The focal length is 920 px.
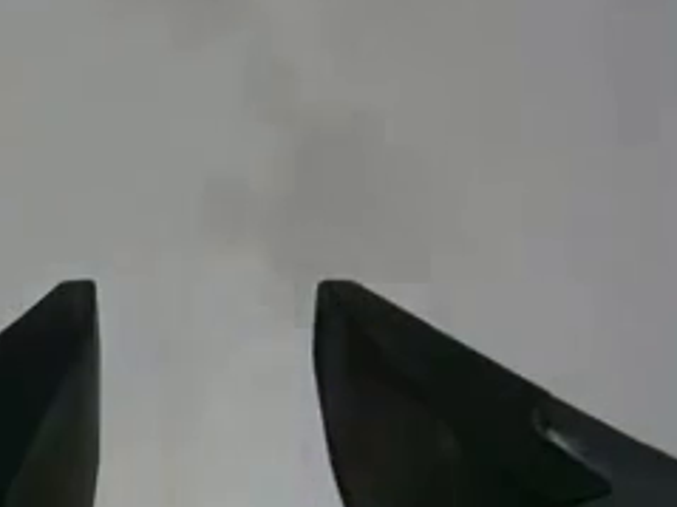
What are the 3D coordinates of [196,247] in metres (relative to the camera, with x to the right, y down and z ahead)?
(-0.069, -0.002, 0.442)

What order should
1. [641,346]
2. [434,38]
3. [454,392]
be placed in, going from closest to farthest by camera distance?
[454,392] < [641,346] < [434,38]

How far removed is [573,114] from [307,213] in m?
0.119

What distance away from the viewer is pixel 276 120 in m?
0.459

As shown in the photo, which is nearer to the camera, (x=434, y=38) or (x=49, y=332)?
(x=49, y=332)

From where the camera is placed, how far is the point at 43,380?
77 mm

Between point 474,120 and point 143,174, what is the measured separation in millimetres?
167

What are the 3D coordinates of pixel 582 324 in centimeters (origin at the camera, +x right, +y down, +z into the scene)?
(8.7, 2.5, 37.5)

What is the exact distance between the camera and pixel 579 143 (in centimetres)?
40.6

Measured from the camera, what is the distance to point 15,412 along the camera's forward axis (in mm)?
71

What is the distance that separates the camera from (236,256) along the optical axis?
0.434m

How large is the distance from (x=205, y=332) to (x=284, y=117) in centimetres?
11.5

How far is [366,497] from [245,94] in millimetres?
395

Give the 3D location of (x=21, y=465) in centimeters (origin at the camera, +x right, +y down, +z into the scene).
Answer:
(-2.2, 1.5, 6.3)

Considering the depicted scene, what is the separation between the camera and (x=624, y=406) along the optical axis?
0.359m

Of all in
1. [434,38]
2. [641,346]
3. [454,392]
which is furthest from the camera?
[434,38]

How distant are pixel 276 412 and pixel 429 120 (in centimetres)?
14.8

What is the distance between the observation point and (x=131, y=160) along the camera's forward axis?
477 mm

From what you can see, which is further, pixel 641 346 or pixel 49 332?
pixel 641 346

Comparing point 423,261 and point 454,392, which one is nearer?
point 454,392

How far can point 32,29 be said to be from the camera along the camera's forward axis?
0.549m

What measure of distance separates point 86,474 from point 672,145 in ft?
1.128

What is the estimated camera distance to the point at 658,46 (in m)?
0.413
